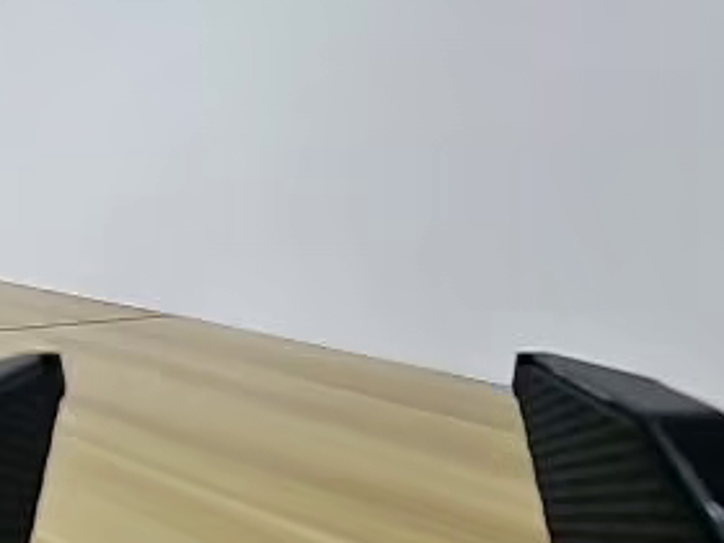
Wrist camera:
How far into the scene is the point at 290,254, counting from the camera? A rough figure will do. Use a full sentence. The picture puts the point at 290,254 at a depth of 801 millimetres.
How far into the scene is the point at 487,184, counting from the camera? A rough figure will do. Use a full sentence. The picture puts the point at 487,184 at a depth of 715 millimetres.
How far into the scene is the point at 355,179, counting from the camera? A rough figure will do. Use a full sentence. The picture puts the point at 355,179 at a depth of 767 millimetres.
